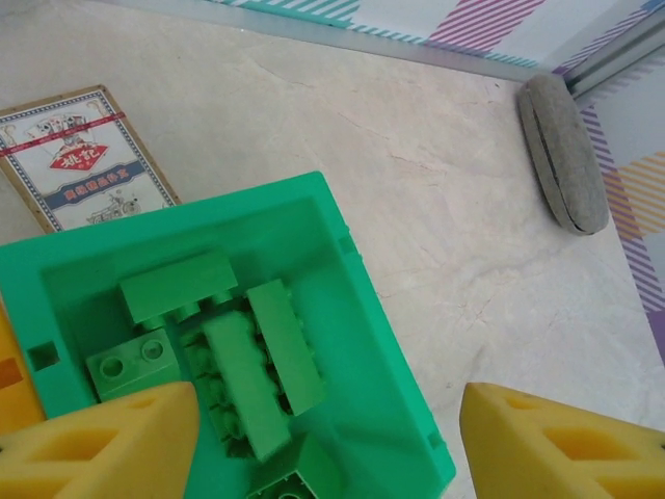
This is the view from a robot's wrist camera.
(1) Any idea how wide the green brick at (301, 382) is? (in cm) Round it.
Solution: 2
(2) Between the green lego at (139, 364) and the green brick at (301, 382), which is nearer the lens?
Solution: green lego
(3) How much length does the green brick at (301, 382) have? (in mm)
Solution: 63
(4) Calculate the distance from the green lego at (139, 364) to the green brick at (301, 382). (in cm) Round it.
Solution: 7
